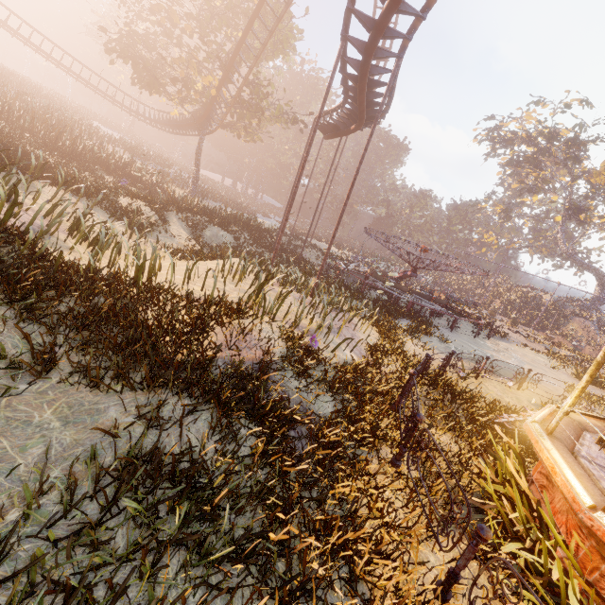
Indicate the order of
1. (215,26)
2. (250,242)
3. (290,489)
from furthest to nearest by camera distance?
(215,26)
(250,242)
(290,489)

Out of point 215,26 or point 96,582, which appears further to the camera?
point 215,26

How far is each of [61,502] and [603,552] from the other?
592cm

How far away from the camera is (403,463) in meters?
6.13

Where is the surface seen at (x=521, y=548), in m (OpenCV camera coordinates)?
(3.50, 3.94, 4.84)

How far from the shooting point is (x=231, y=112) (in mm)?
27219

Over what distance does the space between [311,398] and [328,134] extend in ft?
62.1

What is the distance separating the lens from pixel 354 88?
12859 millimetres

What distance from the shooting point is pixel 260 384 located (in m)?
5.36

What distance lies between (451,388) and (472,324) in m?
15.8

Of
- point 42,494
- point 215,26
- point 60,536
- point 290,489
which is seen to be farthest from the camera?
point 215,26

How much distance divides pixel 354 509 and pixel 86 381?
430cm

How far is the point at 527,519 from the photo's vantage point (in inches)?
196

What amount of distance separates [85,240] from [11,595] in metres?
9.90

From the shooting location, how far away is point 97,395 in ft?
13.0

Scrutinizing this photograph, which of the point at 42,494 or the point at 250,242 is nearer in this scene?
the point at 42,494

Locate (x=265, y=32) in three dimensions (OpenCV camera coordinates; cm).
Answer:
(-315, -2276, 2552)

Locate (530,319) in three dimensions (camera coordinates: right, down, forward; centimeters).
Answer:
(2979, 216, 3947)

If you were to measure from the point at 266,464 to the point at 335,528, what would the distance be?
3.74 feet

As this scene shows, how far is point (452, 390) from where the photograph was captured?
377 inches

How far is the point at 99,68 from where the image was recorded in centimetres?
6588

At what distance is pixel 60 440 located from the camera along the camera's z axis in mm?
3135

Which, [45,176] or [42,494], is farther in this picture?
[45,176]
